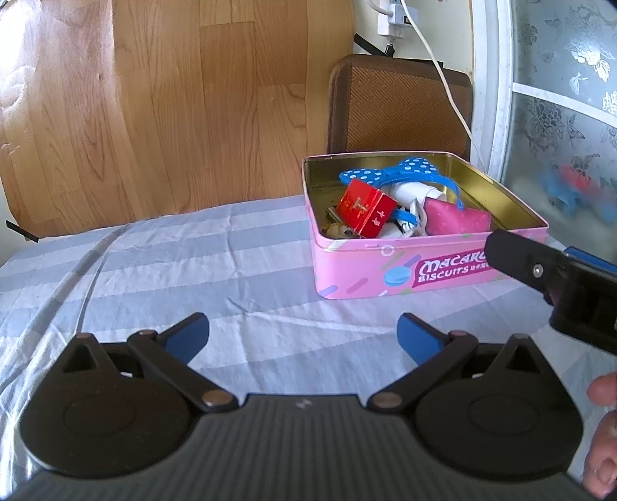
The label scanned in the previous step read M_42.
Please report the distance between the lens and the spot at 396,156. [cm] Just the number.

51

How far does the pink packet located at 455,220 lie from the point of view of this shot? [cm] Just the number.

33

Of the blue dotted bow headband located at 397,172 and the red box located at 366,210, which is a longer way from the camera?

blue dotted bow headband

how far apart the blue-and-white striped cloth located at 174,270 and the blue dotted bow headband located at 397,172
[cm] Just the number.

35

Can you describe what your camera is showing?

Your open gripper is over a striped cloth, with an open tin of assorted small items ahead and wooden panelling behind.

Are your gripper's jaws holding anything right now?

No, they're empty.

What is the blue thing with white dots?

A bow headband.

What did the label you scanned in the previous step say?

M_42

